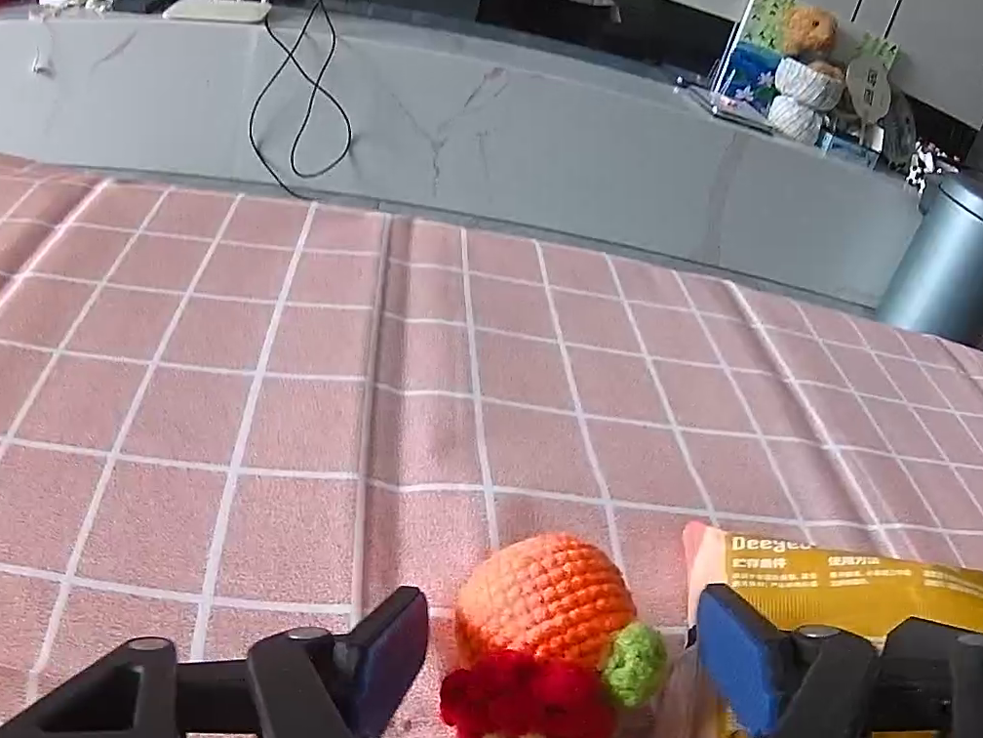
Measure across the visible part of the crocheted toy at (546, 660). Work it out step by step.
Actual size ≈ 4.4 cm
Edge pixels: (467, 581), (614, 728)
Size in pixels = √((614 − 467)² + (728 − 581)²) = 208 px
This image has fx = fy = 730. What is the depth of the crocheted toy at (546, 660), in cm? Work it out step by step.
Depth = focal length × actual size ÷ size in pixels = 730 × 4.4 ÷ 208 = 15.4 cm
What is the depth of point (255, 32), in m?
1.037
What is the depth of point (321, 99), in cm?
113.8
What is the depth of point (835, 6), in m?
1.341
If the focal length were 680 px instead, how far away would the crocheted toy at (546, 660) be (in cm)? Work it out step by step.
Depth = focal length × actual size ÷ size in pixels = 680 × 4.4 ÷ 208 = 14.4 cm
